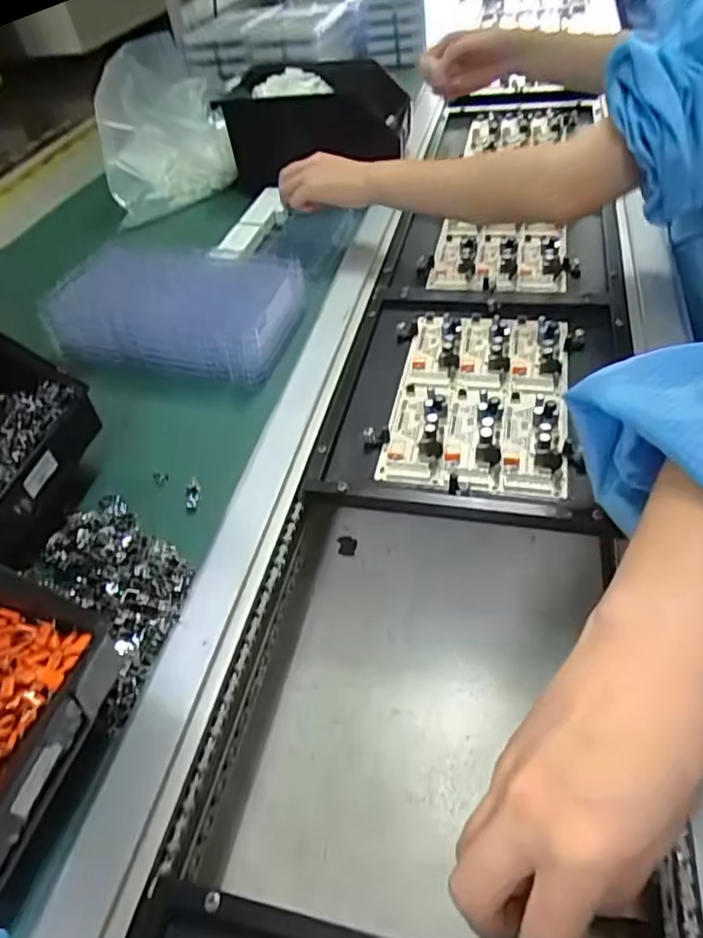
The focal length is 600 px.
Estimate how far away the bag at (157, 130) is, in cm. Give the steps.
Edge pixels: (140, 37), (177, 211)
Actual size ≈ 23.0 cm
Apparent size = sqrt((177 - 140)^2 + (211 - 37)^2) = 178 px
Distance = focal length * actual size / apparent size = 600 * 23.0 / 178 = 77.5 cm
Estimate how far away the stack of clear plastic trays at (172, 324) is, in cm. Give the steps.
Edge pixels: (44, 297), (292, 335)
Actual size ≈ 24.3 cm
Apparent size = sqrt((292 - 44)^2 + (335 - 297)^2) = 251 px
Distance = focal length * actual size / apparent size = 600 * 24.3 / 251 = 58.1 cm
